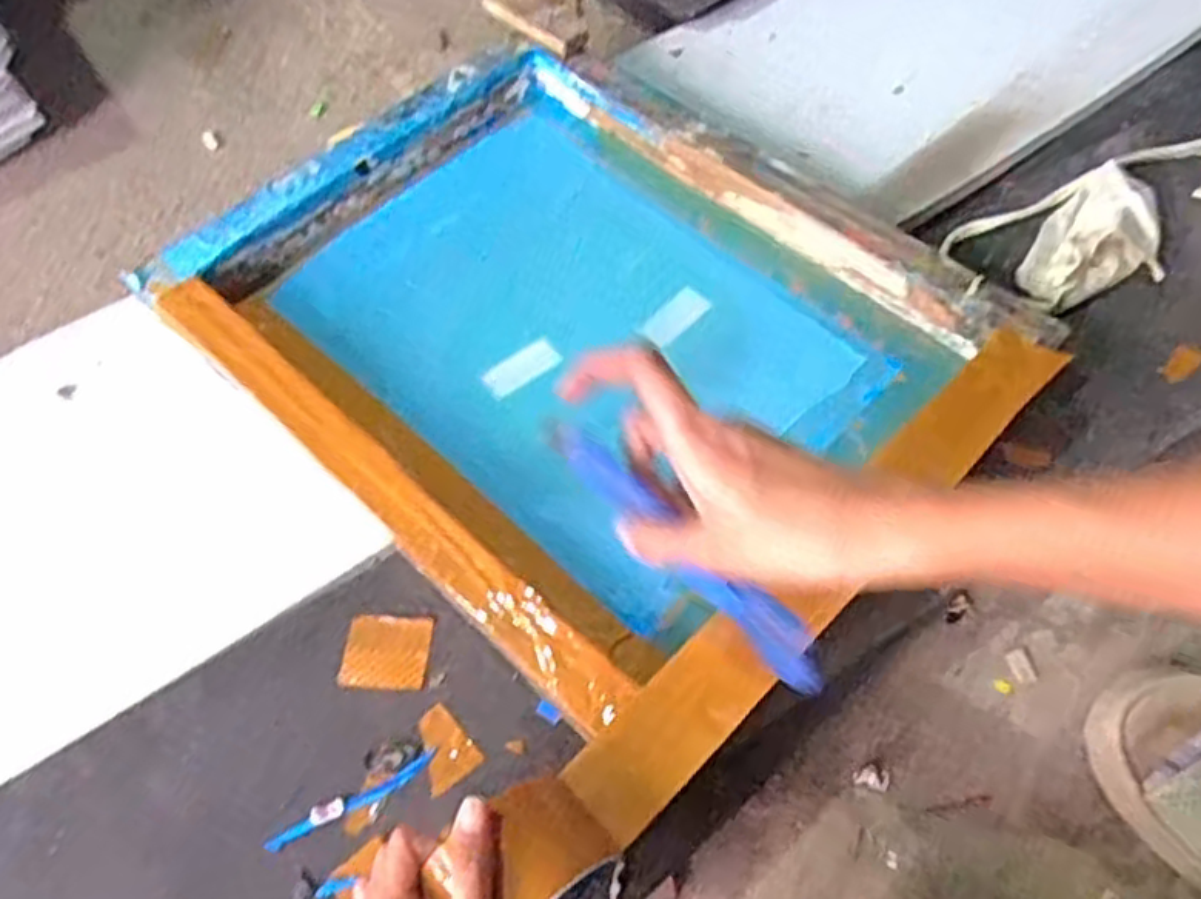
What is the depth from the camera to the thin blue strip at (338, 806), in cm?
47.8
